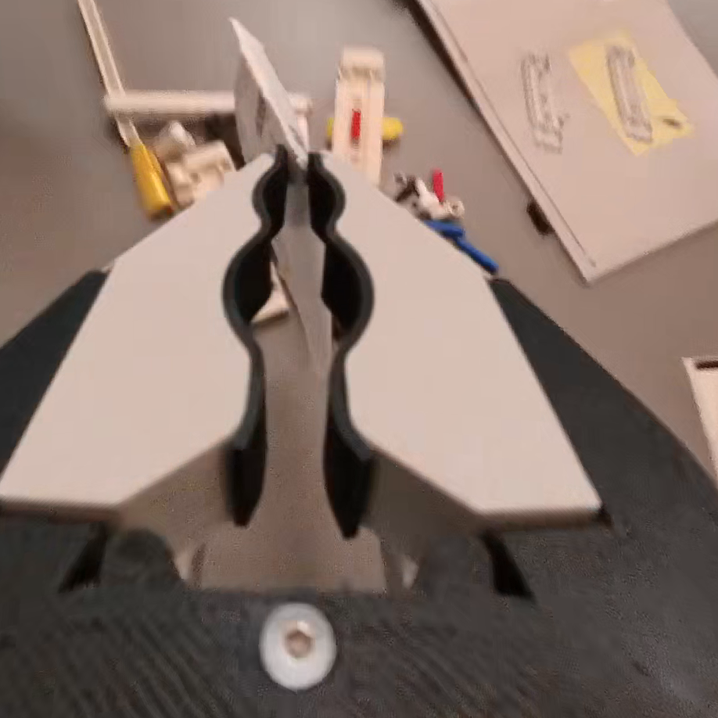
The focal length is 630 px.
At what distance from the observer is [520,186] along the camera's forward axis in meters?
0.31

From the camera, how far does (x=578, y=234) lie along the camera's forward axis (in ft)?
1.01

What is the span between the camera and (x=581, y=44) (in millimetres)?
319

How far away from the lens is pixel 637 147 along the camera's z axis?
1.043 ft

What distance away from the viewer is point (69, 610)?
0.06 metres

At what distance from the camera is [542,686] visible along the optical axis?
0.186 ft
